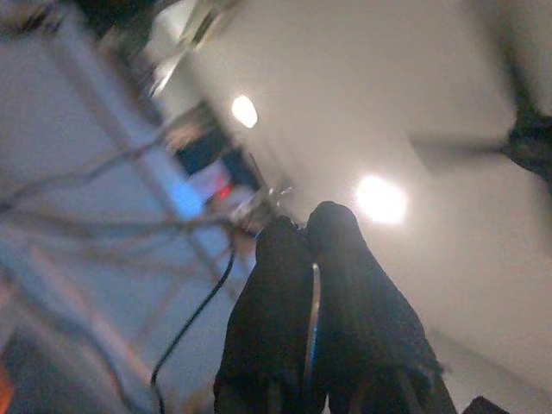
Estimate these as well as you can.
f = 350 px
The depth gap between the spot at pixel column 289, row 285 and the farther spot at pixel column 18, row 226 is 13.4 inches.
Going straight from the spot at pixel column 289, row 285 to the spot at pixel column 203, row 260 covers 17.6 inches.
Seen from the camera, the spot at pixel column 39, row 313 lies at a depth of 16.3 inches.
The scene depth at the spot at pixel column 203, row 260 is 19.6 inches.
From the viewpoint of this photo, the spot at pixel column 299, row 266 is 2.8 inches away.
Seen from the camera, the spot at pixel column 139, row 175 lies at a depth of 17.2 inches.
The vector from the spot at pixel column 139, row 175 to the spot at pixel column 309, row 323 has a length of 16.5 inches.
